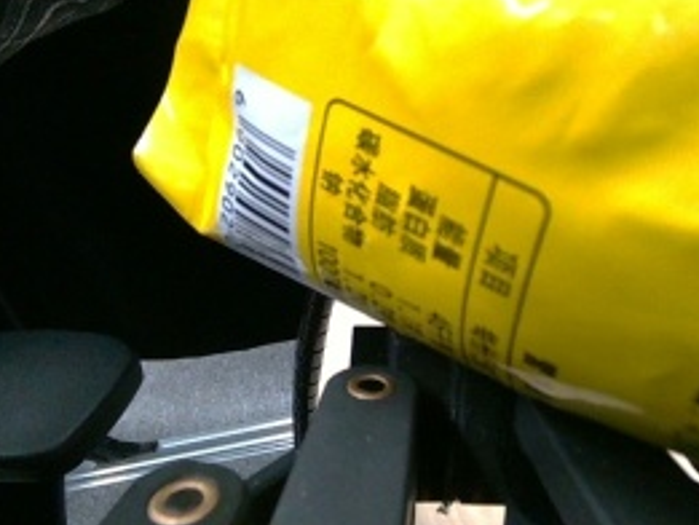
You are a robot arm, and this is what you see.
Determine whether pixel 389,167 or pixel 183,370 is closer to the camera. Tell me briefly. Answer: The nearer one is pixel 389,167.
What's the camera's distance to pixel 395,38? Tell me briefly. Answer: 58 mm from the camera.
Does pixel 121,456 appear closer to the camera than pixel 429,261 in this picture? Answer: No
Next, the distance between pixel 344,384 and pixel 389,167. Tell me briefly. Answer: I'd say 30 mm.
